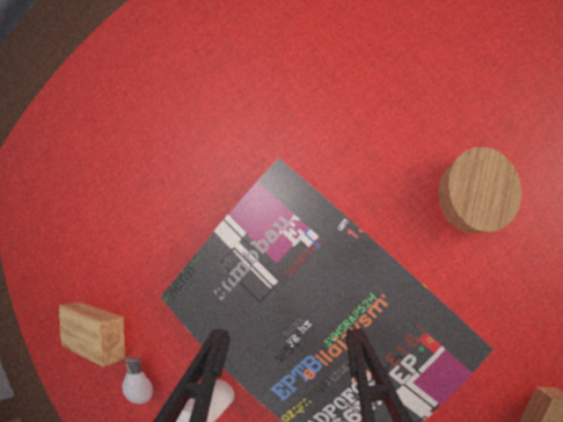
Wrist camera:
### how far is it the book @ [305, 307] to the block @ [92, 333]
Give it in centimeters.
approximately 16.2 cm

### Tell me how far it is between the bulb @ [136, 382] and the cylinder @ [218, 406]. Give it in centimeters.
approximately 7.2 cm

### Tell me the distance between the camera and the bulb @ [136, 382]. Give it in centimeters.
approximately 17.7 cm

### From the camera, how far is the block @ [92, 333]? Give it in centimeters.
approximately 17.9 cm

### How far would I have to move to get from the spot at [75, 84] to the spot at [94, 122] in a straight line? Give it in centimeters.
approximately 8.2 cm

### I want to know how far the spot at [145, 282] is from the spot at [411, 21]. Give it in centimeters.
approximately 28.8 cm

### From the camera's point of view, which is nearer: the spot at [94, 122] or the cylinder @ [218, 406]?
the cylinder @ [218, 406]

